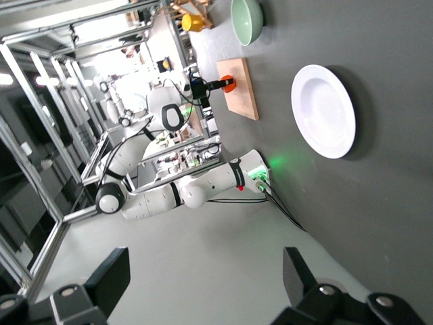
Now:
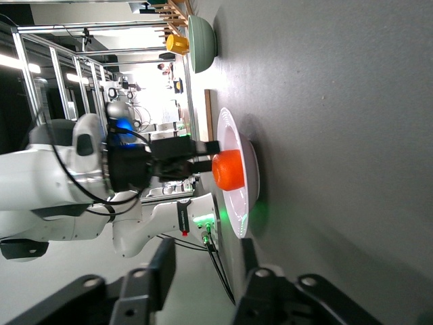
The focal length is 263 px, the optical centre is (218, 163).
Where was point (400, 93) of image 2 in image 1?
out of view
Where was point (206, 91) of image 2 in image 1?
[243, 59]
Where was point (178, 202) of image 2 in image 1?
[229, 163]
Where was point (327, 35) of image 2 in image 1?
out of view
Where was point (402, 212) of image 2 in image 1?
out of view
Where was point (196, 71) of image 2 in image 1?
[250, 41]
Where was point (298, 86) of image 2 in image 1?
[404, 32]
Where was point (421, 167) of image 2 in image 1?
out of view
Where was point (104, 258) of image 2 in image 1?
[172, 228]
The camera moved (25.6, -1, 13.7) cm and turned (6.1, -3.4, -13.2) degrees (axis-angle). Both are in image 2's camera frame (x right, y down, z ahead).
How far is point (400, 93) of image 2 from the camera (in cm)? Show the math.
Same point in image 1: out of view, so can't triangulate
Estimated depth: about 13.9 cm
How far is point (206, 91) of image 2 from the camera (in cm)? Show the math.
Same point in image 1: (243, 59)
Lens distortion: small
Without the rotation = (243, 59) rotated by (-6.1, 3.4, 13.2) degrees = (277, 99)
Parallax in x = 277 - 206 = 71 px
Pixels from centre = 277 - 218 = 59 px
Depth = (focal length * move right - pixels from centre * move ahead) / parallax = (263 * 25.6 - 59 * 13.7) / 71 = (6732.8 - 808.3) / 71 = 5924.5 / 71 = 83.4 cm
